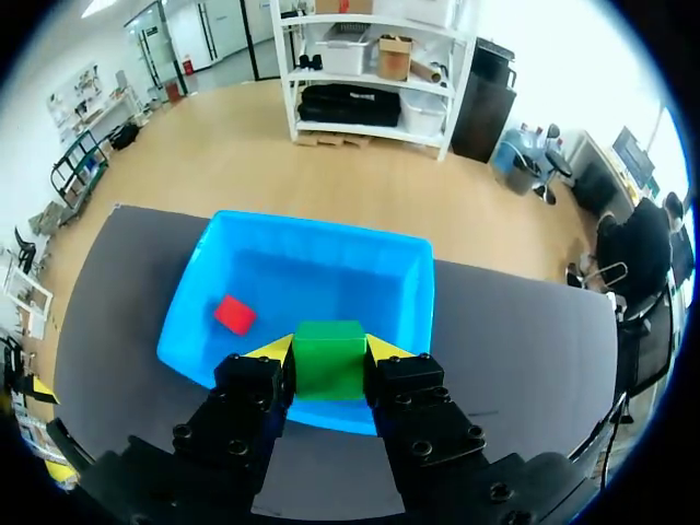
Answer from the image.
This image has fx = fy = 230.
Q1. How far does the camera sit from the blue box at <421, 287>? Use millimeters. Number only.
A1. 189

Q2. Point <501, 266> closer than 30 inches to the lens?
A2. no

